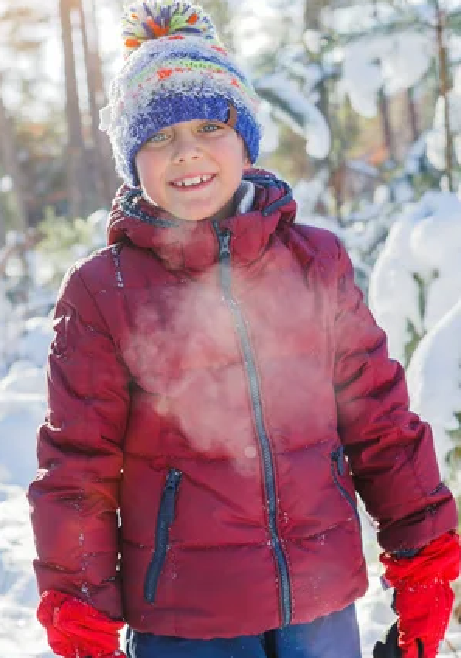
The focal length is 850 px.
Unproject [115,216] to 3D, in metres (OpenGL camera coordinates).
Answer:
(-0.24, 0.23, -1.75)

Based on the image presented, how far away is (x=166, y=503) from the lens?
1575mm

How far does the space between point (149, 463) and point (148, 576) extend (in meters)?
0.21

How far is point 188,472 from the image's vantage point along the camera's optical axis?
62.7 inches

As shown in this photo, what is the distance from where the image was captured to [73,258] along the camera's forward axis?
919cm

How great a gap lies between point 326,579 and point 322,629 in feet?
0.39

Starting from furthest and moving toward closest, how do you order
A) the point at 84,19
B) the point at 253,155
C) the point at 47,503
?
the point at 84,19 > the point at 253,155 > the point at 47,503

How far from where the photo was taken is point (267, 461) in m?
1.61

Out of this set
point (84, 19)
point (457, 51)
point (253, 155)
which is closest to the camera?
point (253, 155)

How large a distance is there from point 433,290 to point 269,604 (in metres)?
1.58

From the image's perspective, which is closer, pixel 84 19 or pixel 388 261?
pixel 388 261

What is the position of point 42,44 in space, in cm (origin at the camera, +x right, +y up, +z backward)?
(-444, 673, -1991)

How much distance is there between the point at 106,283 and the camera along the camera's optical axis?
1667mm

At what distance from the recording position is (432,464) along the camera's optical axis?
178 centimetres

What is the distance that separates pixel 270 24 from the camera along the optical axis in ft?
26.2

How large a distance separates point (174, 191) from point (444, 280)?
142 cm

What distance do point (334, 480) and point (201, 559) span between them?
12.4 inches

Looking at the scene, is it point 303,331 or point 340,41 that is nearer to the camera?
point 303,331

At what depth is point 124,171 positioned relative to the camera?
187 centimetres

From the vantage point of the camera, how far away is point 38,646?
2856 millimetres

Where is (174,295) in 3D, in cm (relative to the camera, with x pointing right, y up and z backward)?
(-11, 7, -168)

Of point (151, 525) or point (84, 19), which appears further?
point (84, 19)

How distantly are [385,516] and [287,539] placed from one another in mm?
290
